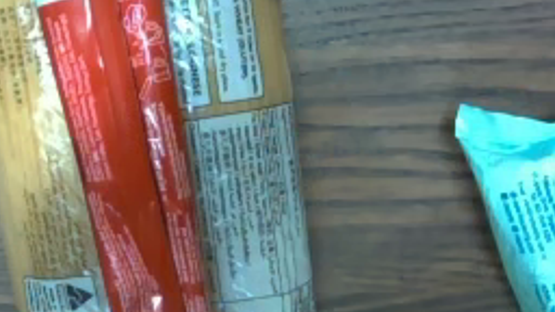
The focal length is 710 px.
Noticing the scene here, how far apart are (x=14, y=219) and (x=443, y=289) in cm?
12.5

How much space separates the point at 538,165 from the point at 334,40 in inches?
2.40

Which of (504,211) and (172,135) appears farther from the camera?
(504,211)

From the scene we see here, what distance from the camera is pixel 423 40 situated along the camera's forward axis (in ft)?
0.683

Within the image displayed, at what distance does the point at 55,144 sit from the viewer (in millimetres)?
170

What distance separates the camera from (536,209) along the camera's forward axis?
19.3 centimetres

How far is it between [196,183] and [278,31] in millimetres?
45

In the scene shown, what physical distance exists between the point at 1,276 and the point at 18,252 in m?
0.032

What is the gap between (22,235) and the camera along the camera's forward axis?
18.0 centimetres

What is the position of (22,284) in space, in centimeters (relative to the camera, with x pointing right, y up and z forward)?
(-7.0, -3.6, 18.3)

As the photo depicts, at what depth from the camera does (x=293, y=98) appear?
8.16 inches

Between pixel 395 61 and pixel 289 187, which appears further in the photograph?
pixel 395 61

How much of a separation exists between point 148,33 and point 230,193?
0.145 feet

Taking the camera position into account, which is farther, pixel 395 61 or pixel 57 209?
pixel 395 61

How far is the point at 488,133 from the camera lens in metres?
0.195

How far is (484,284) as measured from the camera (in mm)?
218

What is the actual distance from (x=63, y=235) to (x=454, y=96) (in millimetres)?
114

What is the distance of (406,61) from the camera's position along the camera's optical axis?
20.9 cm

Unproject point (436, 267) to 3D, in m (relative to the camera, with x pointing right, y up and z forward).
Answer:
(0.044, -0.033, 0.217)

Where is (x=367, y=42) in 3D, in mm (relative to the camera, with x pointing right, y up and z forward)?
(23, 31, 207)

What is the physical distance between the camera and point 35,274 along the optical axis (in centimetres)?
18.0
